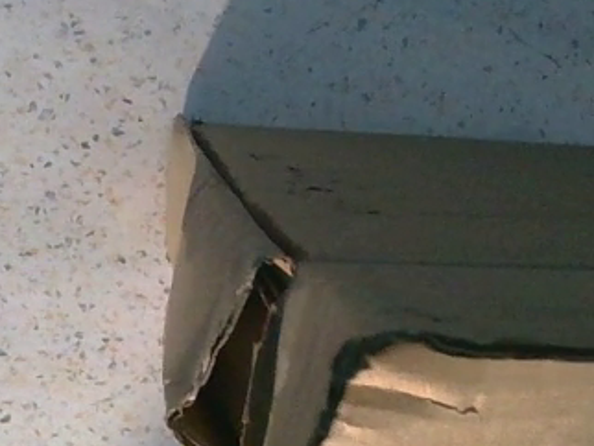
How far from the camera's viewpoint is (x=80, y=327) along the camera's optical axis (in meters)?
0.262

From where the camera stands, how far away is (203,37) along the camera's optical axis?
0.846 ft

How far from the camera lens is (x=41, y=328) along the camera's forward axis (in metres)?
0.258

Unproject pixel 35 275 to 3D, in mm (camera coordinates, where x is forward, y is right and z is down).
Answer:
(255, -95, 19)

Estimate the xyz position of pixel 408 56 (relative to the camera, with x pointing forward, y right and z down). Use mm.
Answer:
(279, 42, -64)

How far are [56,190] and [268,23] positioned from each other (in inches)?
3.85

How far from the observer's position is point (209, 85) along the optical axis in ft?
0.856

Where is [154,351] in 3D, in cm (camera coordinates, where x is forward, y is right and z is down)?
(27.0, -5.5, 4.9)

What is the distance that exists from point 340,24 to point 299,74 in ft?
0.079

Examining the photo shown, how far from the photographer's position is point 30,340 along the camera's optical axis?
25.7 cm

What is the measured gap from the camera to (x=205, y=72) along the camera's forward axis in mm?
260

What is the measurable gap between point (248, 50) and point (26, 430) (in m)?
0.164

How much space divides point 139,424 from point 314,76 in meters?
0.149

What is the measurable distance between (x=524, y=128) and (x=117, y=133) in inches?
6.36

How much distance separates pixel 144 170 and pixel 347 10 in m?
0.096

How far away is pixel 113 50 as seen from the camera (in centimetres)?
25.0

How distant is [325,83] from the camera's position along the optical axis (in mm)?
272

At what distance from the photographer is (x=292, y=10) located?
0.264 meters
